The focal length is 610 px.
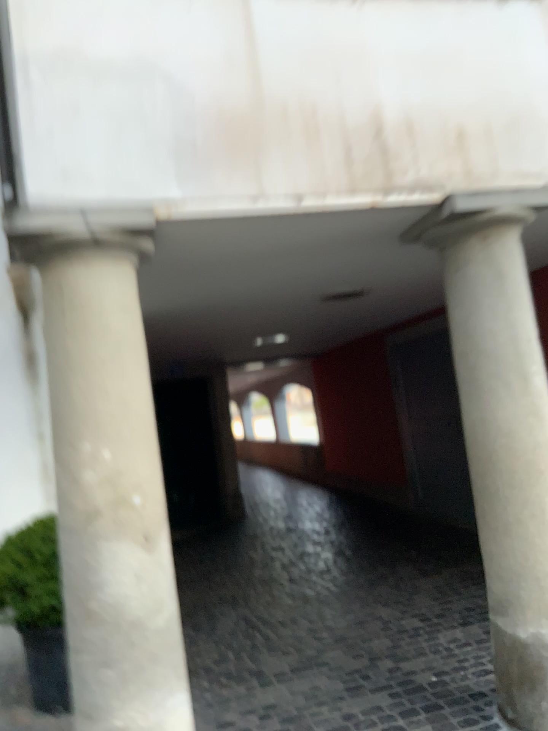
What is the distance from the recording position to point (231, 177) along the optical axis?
7.55 feet

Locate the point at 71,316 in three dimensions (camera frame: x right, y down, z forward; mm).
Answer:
(-695, -140, 2123)

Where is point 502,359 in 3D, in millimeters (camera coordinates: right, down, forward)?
(945, 9, 2529)

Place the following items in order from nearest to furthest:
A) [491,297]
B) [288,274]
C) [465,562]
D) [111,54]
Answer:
1. [111,54]
2. [491,297]
3. [288,274]
4. [465,562]

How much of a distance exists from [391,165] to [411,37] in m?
0.57

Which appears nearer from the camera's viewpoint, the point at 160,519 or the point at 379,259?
the point at 160,519

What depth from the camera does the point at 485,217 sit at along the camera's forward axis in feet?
8.38

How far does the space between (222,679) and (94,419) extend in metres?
1.85

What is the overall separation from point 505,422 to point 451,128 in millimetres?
1232

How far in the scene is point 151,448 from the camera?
2223mm

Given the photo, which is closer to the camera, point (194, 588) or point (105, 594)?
point (105, 594)

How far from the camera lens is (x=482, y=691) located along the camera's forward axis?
2.80 metres

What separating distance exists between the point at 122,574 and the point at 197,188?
4.52 feet

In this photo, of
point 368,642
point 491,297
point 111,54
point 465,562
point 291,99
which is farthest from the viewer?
point 465,562

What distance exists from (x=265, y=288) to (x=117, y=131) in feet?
6.65

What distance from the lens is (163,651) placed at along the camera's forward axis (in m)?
2.08

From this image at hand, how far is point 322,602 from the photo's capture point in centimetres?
411

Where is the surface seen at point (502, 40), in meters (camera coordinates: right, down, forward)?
(0.99, -1.37, 2.64)

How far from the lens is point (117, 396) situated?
2.13 m

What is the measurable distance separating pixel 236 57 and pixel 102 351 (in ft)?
4.07

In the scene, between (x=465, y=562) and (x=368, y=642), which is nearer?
(x=368, y=642)

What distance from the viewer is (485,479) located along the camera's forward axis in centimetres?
262

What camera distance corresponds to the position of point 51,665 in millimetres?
3115
